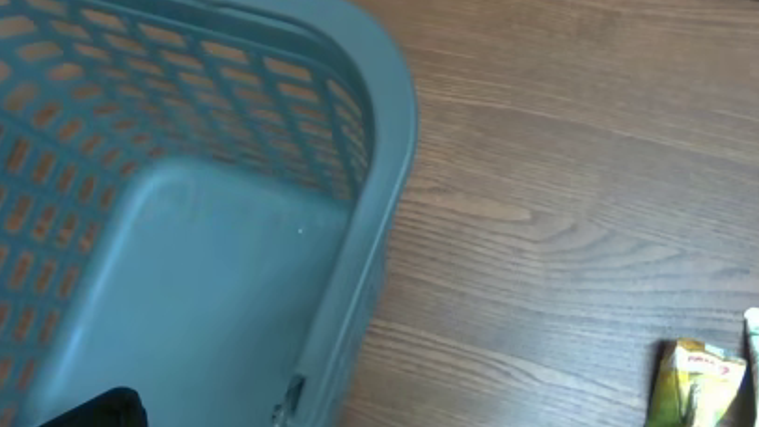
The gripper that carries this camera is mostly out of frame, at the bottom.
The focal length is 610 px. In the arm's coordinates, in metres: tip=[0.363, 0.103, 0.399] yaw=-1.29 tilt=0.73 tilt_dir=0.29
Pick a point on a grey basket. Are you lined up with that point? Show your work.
Grey basket: at (138, 116)
Where the gripper would land if it went straight down: (453, 388)
Gap right in the image: about -0.231 m
Gap up in the image: about 0.187 m
Image right, in the arm's axes = (cos(yaw), sin(yaw)) = (cos(-1.29), sin(-1.29)) = (0.277, -0.961)
Image up, in the arm's axes = (-sin(yaw), cos(yaw)) = (0.961, 0.277)
Move = gap right * image right + gap up * image up = -0.231 * (0.277, -0.961) + 0.187 * (0.961, 0.277) = (0.116, 0.274) m
Goal = tip + move = (0.363, 0.103) + (0.116, 0.274) = (0.479, 0.377) m
Length of the move = sqrt(0.116^2 + 0.274^2) = 0.298 m
Lined up (within 0.02 m)? 0.298 >= 0.02, so no
